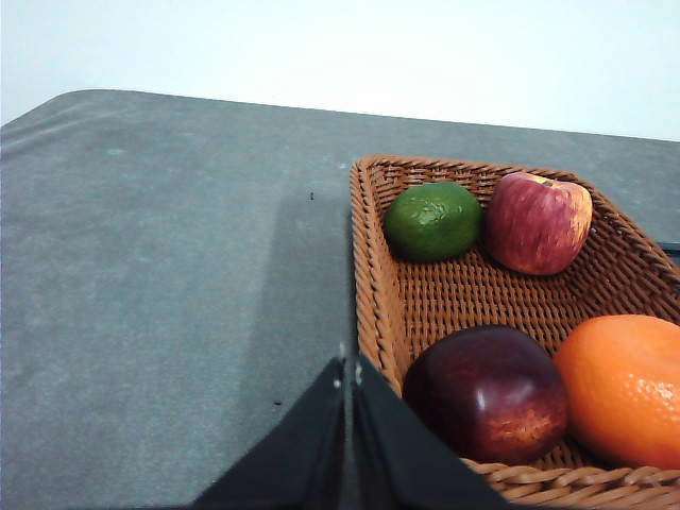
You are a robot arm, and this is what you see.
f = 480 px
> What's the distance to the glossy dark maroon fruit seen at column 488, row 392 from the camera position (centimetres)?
19.1 centimetres from the camera.
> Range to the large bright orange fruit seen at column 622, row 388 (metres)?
Somewhere near 0.206 metres.
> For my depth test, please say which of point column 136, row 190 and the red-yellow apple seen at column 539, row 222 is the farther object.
point column 136, row 190
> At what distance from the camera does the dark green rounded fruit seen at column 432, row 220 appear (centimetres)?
Depth: 33.4 centimetres.
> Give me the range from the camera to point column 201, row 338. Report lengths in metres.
That's 0.294 metres.
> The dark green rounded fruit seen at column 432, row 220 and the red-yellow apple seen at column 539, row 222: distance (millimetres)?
roughly 71 millimetres
